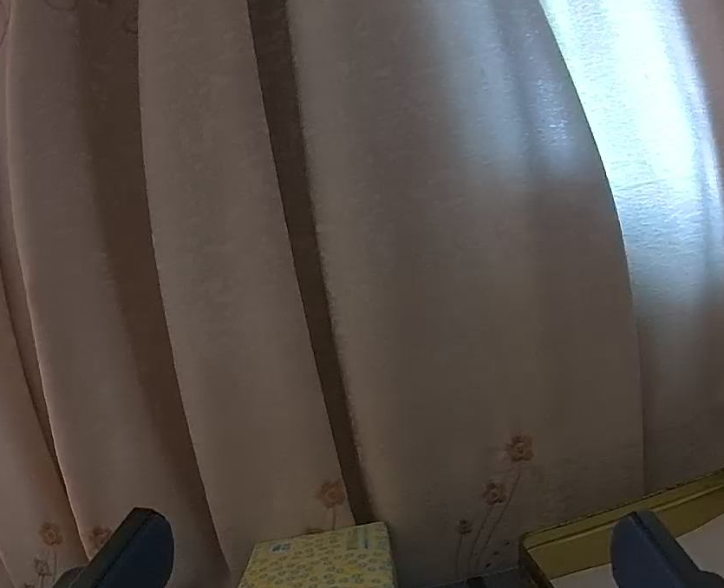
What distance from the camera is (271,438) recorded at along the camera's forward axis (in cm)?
32.6

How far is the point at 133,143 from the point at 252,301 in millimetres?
135

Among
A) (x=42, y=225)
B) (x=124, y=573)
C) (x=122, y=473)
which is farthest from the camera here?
(x=122, y=473)

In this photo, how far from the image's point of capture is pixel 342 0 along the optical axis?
311 millimetres

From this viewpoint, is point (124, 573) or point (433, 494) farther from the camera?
point (433, 494)

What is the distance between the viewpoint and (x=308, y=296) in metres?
0.328

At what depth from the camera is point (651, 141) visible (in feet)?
1.074

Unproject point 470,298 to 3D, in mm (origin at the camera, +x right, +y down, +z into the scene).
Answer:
(66, 2, 320)

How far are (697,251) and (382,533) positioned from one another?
0.961ft

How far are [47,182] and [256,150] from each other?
0.136 m

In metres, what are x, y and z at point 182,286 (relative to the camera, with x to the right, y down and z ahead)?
(-0.110, -0.006, 0.315)

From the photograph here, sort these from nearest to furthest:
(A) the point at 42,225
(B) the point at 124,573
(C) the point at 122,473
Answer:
(B) the point at 124,573 < (A) the point at 42,225 < (C) the point at 122,473

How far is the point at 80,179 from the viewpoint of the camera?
305 millimetres

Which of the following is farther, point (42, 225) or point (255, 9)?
point (255, 9)

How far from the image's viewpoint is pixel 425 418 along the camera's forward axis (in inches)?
12.95

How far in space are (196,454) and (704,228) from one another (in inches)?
15.18

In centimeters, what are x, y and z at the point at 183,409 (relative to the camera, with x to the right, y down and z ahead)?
(-11.8, 7.3, 33.0)

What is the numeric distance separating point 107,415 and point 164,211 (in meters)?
0.134

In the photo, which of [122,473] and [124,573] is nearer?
[124,573]

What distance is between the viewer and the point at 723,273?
32.5 centimetres

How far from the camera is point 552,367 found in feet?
1.056

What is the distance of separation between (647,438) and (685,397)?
0.042 metres

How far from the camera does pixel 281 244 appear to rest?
1.036 feet
